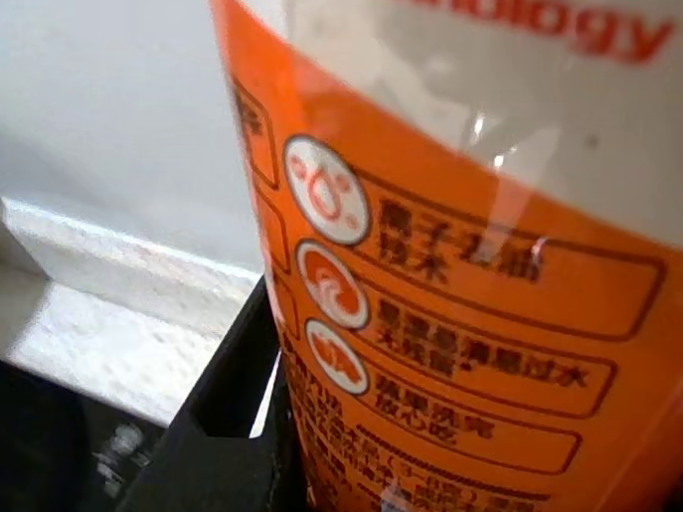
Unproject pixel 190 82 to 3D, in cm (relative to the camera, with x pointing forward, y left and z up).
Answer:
(24.7, 5.6, 6.5)

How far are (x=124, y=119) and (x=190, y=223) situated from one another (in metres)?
0.056

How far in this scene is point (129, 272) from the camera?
342mm

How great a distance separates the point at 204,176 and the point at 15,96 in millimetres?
94

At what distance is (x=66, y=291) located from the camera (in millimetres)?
385

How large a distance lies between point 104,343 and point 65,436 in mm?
59

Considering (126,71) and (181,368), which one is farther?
(181,368)

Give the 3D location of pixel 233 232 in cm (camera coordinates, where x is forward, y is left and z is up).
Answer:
(30.2, 4.9, 1.1)

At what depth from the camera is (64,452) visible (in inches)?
11.98

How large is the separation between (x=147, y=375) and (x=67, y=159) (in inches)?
4.45

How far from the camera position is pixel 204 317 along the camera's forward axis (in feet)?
1.108

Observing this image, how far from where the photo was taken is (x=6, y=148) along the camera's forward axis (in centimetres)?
33.2

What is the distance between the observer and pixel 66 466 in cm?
29.9

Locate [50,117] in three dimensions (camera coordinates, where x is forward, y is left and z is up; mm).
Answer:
(298, 128, 61)

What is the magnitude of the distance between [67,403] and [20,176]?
0.393 ft

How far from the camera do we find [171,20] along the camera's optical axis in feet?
0.753

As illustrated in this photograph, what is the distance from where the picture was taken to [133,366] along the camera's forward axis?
34.2 centimetres

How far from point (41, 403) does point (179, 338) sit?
0.236 ft

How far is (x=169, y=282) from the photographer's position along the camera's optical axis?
13.07 inches
